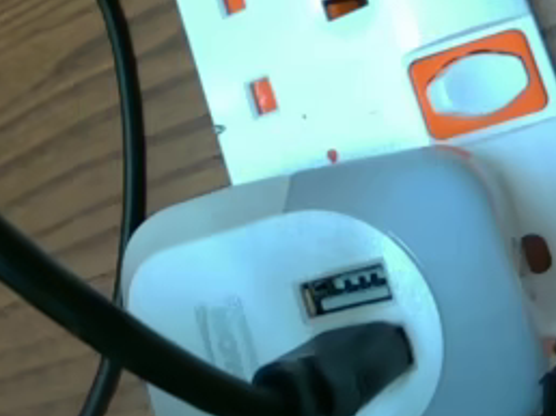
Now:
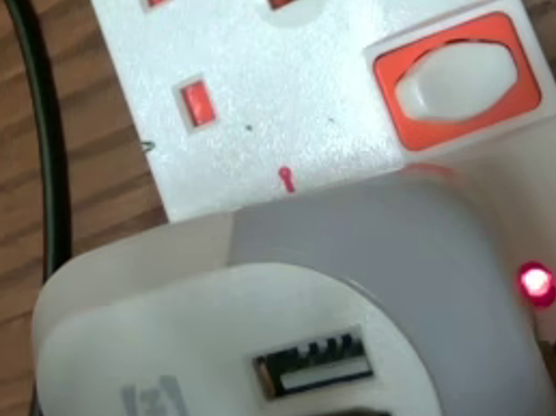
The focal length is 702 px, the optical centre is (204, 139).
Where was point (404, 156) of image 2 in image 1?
[430, 142]
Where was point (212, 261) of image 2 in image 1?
[272, 209]
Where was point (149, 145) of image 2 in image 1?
[221, 128]
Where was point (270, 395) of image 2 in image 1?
[312, 314]
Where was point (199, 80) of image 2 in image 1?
[265, 76]
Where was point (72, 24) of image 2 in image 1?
[155, 28]
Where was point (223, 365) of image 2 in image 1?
[276, 289]
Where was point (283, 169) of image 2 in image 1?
[331, 151]
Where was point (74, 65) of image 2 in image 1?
[156, 63]
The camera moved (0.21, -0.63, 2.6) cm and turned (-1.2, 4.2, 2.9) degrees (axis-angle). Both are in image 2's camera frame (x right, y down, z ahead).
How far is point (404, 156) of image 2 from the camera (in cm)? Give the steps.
Same point in image 1: (430, 142)
Lens distortion: small
With the camera's turn undone = (430, 142) rotated by (1.2, -4.2, -2.9) degrees = (374, 117)
Shift in y = 117 − 156 = -39 px
Pixels from centre = 117 − 139 = -22 px
Depth = (focal length × move down − pixels from centre × move ahead) ÷ shift = (702 × (-0.63) − (-22) × 2.6) ÷ (-39) = (-442.26 − (-57.2)) ÷ (-39) = -385.06 ÷ (-39) = 9.9 cm
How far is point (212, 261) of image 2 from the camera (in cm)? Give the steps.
Same point in image 1: (272, 209)
Lens distortion: small
With the camera's turn undone = (272, 209) rotated by (1.2, -4.2, -2.9) degrees = (223, 192)
Shift in y = 192 − 261 = -69 px
Pixels from centre = 192 − 139 = 53 px
Depth = (focal length × move down − pixels from centre × move ahead) ÷ shift = (702 × (-0.63) − 53 × 2.6) ÷ (-69) = (-442.26 − 137.8) ÷ (-69) = -580.06 ÷ (-69) = 8.4 cm
